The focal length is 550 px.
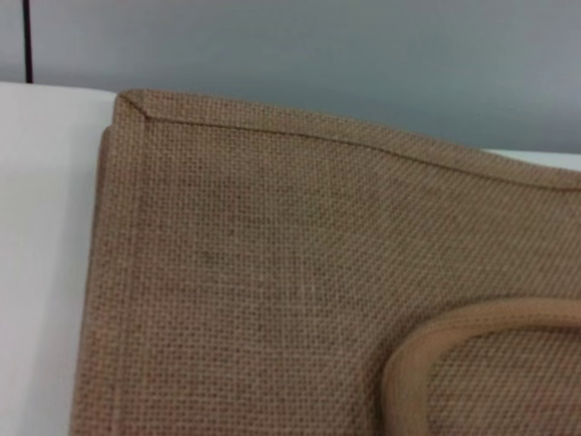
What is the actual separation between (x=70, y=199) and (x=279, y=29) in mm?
123

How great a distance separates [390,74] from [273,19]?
69mm

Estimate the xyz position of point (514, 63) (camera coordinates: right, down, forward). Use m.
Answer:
(0.118, -0.081, 0.286)

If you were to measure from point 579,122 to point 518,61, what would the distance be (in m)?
0.065

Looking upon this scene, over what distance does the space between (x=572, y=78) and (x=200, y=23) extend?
0.643 feet

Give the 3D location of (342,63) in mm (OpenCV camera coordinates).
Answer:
(29, -79, 279)

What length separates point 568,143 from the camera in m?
0.332

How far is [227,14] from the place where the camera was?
0.254m

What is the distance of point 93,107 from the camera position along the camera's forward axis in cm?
25.2

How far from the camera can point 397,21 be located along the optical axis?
0.264 m

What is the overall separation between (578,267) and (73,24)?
9.85 inches

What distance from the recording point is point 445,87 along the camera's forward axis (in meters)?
0.295

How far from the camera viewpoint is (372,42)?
271 millimetres

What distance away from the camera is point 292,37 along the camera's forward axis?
26.6cm

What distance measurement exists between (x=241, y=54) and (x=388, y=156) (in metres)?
0.087

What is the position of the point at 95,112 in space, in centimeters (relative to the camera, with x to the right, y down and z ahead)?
(-8.5, -4.9, 25.0)

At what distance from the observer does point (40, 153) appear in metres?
0.231

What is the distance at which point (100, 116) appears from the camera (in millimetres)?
249
